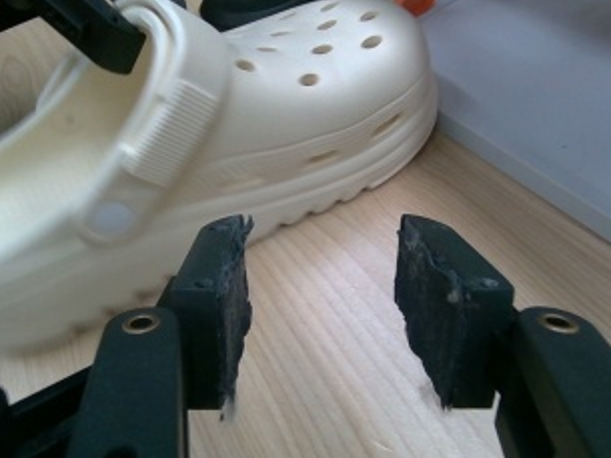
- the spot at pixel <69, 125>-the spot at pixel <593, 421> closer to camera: The spot at pixel <593, 421>
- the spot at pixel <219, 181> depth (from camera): 17.3 cm
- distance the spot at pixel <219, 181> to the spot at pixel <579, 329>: 13.3 cm
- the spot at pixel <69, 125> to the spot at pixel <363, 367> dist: 16.4 cm
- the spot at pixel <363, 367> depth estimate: 17.7 cm
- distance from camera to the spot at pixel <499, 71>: 25.2 cm
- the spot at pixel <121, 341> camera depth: 6.5 cm
